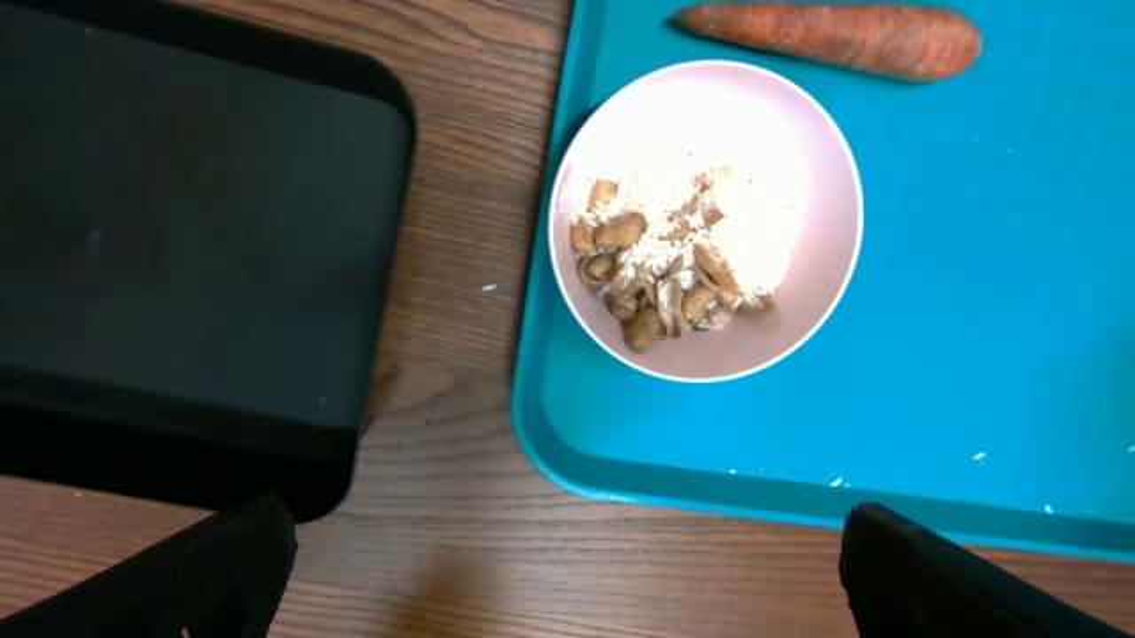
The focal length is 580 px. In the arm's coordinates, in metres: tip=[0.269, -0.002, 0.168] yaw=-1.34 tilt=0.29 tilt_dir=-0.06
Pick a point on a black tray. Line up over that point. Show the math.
Black tray: pixel (206, 133)
Spot straight below the gripper: (535, 332)
Error right in the image ≈ -0.137 m
Error up in the image ≈ 0.083 m
Image right, in the arm's axes = (cos(yaw), sin(yaw)) = (cos(-1.34), sin(-1.34)) = (0.229, -0.973)
Image up, in the arm's axes = (-sin(yaw), cos(yaw)) = (0.973, 0.229)
Move = error right × image right + error up × image up = -0.137 × (0.229, -0.973) + 0.083 × (0.973, 0.229) = (0.049, 0.152) m
Target = tip + move = (0.269, -0.002) + (0.049, 0.152) = (0.318, 0.150) m
Distance to move = √(0.049² + 0.152²) = 0.160 m
Lined up to begin with (within 0.02 m)? 0.160 ≥ 0.02, so no
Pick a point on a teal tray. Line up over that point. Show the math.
Teal tray: pixel (947, 406)
Spot straight below the gripper: (535, 332)
Error right in the image ≈ 0.209 m
Error up in the image ≈ -0.042 m
Image right, in the arm's axes = (cos(yaw), sin(yaw)) = (cos(-1.34), sin(-1.34)) = (0.229, -0.973)
Image up, in the arm's axes = (-sin(yaw), cos(yaw)) = (0.973, 0.229)
Move = error right × image right + error up × image up = 0.209 × (0.229, -0.973) + (-0.042) × (0.973, 0.229) = (0.007, -0.213) m
Target = tip + move = (0.269, -0.002) + (0.007, -0.213) = (0.276, -0.215) m
Distance to move = √(0.007² + (-0.213)²) = 0.213 m
Lined up to begin with (within 0.02 m)? 0.213 ≥ 0.02, so no
